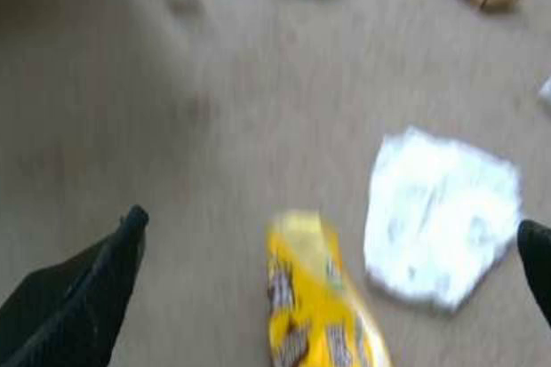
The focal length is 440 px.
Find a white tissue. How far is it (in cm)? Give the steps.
Location: (446, 201)
Edges: (369, 201), (509, 244)
Size in pixels = √((509 − 369)² + (244 − 201)²) = 146 px
Physical size ≈ 10.9 cm
Depth = focal length × physical size ÷ size in pixels = 440 × 10.9 ÷ 146 = 32.8 cm
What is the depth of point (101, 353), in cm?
9.2
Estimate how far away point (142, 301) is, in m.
0.260
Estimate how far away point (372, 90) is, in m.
0.411
